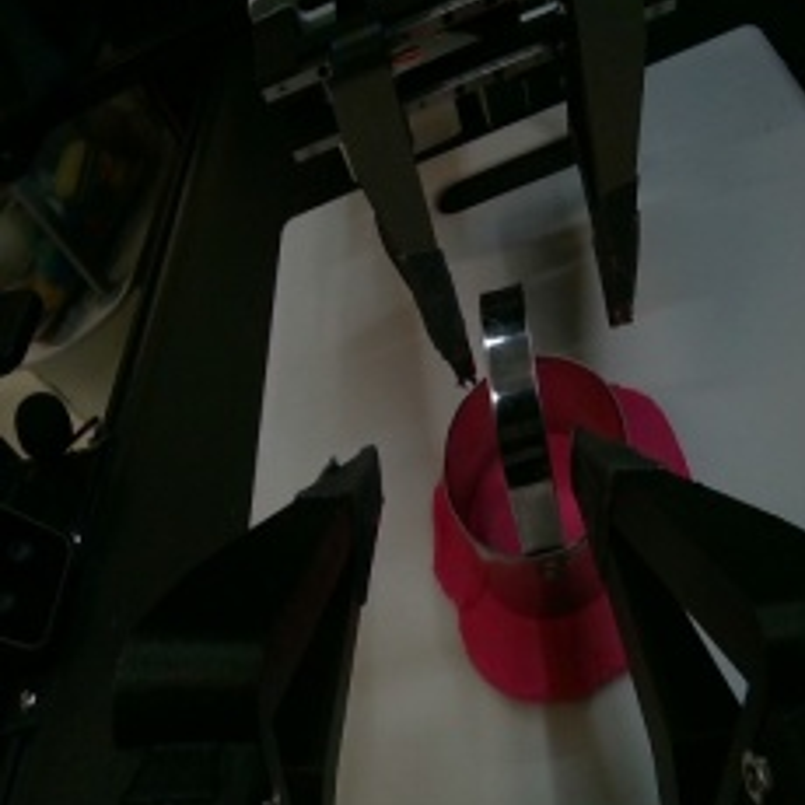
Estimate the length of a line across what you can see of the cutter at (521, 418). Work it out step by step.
Physical size ~ 1.0 cm
Edges: (498, 423), (539, 416)
Apparent size = sqrt((539 - 498)**2 + (423 - 416)**2) = 42 px
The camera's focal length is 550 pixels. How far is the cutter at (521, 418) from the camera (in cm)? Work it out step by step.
Depth = focal length * physical size / apparent size = 550 * 1.0 / 42 = 13.1 cm
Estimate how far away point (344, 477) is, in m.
0.12
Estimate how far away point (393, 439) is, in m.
0.24
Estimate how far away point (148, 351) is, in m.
0.34
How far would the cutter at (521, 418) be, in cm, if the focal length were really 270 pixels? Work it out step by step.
Depth = focal length * physical size / apparent size = 270 * 1.0 / 42 = 6.4 cm
